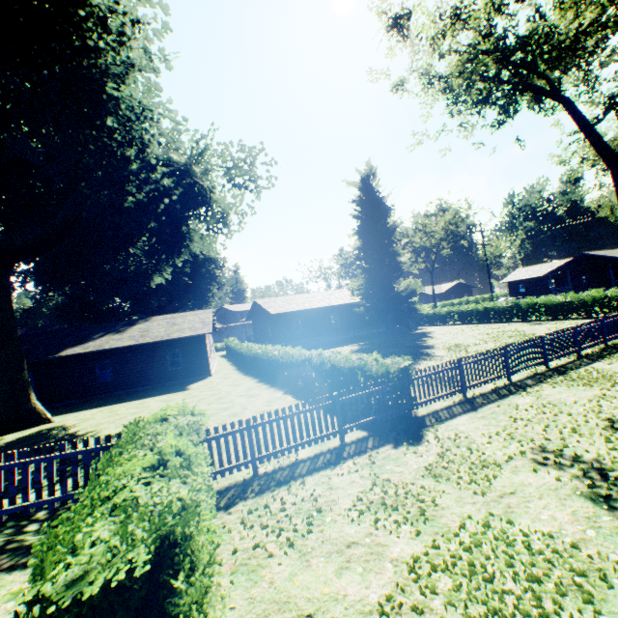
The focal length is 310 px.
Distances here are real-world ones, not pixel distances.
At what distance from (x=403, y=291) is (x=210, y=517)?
109ft

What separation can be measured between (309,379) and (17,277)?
925 inches

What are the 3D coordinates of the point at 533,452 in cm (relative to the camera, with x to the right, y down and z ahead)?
(486, 310, 668)

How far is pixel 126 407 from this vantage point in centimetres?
1802

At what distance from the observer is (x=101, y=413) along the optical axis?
1745cm

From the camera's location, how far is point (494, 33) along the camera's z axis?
48.5 ft

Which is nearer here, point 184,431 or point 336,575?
point 336,575

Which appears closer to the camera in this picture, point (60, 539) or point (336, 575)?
point (60, 539)

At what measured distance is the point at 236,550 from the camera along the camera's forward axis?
199 inches

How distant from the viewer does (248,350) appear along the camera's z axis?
83.8ft

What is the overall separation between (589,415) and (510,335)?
16.1 meters

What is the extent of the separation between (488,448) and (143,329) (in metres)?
25.9

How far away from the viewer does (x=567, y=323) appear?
78.7 ft

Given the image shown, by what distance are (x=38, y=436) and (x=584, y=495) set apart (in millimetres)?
19878

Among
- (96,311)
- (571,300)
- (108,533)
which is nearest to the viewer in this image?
(108,533)

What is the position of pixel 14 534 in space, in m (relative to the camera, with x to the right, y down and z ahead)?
(-5.78, 4.42, 6.05)

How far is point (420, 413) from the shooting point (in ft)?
32.7

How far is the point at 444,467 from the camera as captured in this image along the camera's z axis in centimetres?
656

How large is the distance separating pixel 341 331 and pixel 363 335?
4822 mm

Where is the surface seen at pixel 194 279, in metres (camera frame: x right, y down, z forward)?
(-15.43, -3.97, 41.66)

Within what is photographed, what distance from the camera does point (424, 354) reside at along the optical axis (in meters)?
20.2

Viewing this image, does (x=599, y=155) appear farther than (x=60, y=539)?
Yes

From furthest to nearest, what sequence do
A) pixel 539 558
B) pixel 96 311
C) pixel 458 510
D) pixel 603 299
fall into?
pixel 96 311 → pixel 603 299 → pixel 458 510 → pixel 539 558
